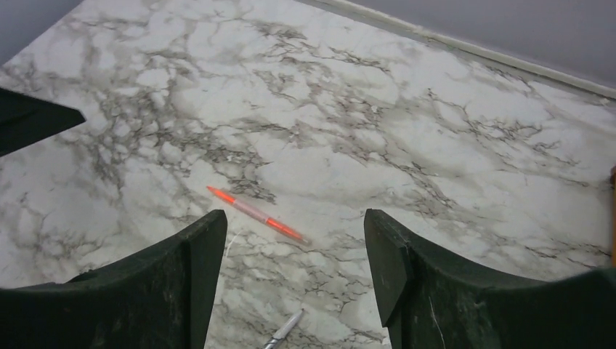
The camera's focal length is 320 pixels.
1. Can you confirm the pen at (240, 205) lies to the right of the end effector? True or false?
False
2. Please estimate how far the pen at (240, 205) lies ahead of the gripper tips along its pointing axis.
Close to 13.3cm.
